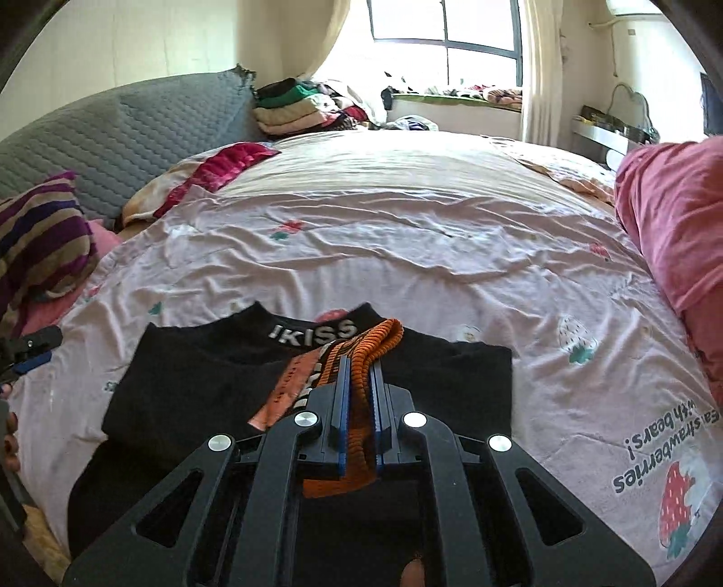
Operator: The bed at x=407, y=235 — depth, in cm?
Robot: I'd estimate 44.5 cm.
